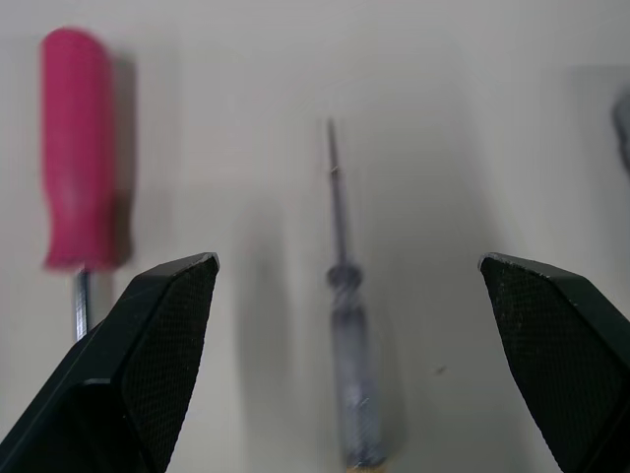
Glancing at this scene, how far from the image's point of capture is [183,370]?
0.077 meters

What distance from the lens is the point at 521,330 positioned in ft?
0.272

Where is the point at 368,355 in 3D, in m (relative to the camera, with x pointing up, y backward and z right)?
(-0.043, -0.139, 0.018)

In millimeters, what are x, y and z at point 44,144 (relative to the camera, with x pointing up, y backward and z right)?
(31, -130, -92)

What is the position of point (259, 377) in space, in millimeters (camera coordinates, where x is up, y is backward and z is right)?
(-49, -134, -20)

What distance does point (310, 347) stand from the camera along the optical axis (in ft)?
0.453

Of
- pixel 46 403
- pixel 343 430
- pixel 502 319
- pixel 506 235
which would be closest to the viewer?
pixel 46 403

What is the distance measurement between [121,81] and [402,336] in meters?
0.151

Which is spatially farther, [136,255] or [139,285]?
[136,255]

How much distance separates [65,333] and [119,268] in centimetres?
2.7

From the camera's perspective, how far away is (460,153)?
167 mm

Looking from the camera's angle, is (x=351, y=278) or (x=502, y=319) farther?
(x=351, y=278)

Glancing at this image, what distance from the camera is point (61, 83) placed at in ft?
0.442

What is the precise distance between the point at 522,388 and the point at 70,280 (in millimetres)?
142

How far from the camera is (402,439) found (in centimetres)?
13.2

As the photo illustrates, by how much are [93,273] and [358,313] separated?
0.316ft

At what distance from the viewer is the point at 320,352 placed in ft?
0.453

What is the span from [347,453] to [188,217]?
101 mm

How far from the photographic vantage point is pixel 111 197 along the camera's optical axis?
140 mm

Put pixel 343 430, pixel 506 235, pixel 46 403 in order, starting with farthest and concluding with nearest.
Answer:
1. pixel 506 235
2. pixel 343 430
3. pixel 46 403

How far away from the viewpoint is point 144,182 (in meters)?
0.149

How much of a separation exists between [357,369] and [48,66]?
0.153 metres

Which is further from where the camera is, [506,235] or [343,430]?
[506,235]
